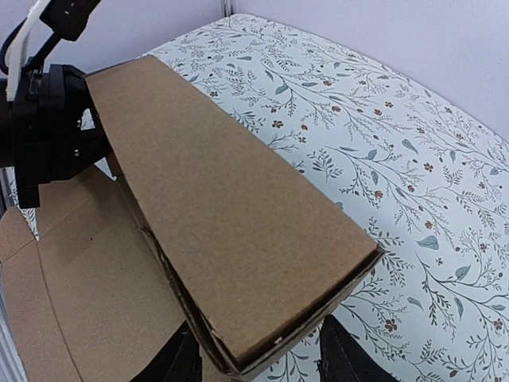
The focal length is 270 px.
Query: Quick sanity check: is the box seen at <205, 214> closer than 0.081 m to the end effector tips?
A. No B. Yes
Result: B
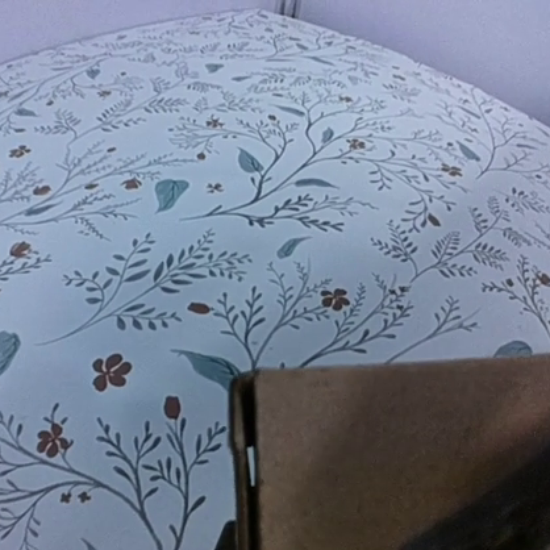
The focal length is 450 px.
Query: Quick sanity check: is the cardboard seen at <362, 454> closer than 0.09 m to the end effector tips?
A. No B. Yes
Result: B
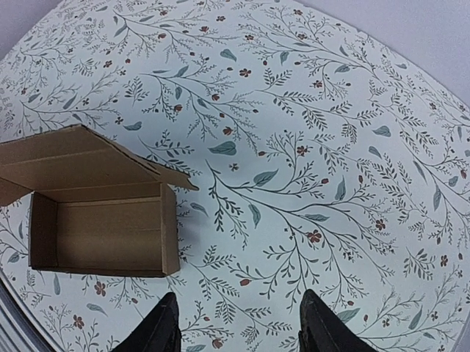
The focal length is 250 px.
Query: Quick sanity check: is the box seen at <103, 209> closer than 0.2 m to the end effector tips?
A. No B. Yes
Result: A
